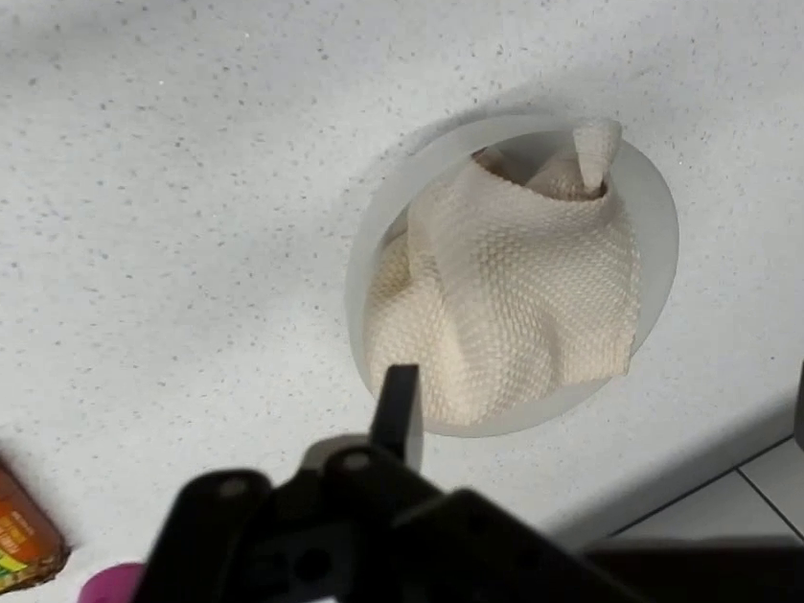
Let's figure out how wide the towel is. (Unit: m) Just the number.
0.150

